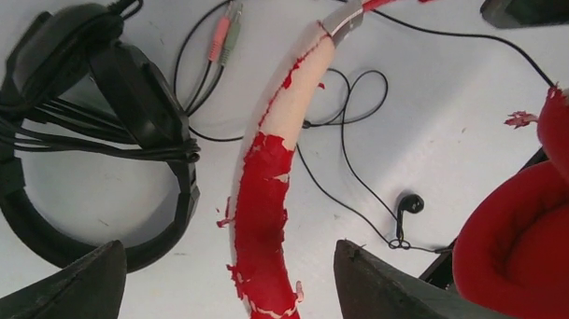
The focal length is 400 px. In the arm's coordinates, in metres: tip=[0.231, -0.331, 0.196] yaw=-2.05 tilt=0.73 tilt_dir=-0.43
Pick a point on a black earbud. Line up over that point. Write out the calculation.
Black earbud: pixel (411, 203)
Going straight down, the gripper lands at: (230, 243)
Offset right in the image ≈ 0.134 m
Offset up in the image ≈ -0.010 m, ignoring height (the point only appears above the landing spot because of the viewpoint)
Image right, in the arm's axes = (cos(yaw), sin(yaw)) = (cos(-2.05), sin(-2.05)) = (-0.461, -0.887)
Image up, in the arm's axes = (-sin(yaw), cos(yaw)) = (0.887, -0.461)
Move = offset right × image right + offset up × image up = 0.134 × (-0.461, -0.887) + (-0.010) × (0.887, -0.461) = (-0.071, -0.114) m
Goal = tip + move = (0.231, -0.331) + (-0.071, -0.114) = (0.160, -0.445) m
Length of the move = √((-0.071)² + (-0.114)²) = 0.134 m
Lined up to begin with (within 0.02 m)? 0.134 ≥ 0.02, so no
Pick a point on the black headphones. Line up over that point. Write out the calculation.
Black headphones: pixel (70, 46)
Going straight down, the gripper lands at: (230, 243)
Offset right in the image ≈ -0.108 m
Offset up in the image ≈ 0.101 m
Image right, in the arm's axes = (cos(yaw), sin(yaw)) = (cos(-2.05), sin(-2.05)) = (-0.461, -0.887)
Image up, in the arm's axes = (-sin(yaw), cos(yaw)) = (0.887, -0.461)
Move = offset right × image right + offset up × image up = -0.108 × (-0.461, -0.887) + 0.101 × (0.887, -0.461) = (0.139, 0.049) m
Goal = tip + move = (0.231, -0.331) + (0.139, 0.049) = (0.370, -0.282) m
Length of the move = √(0.139² + 0.049²) = 0.147 m
Lined up to begin with (within 0.02 m)? 0.147 ≥ 0.02, so no
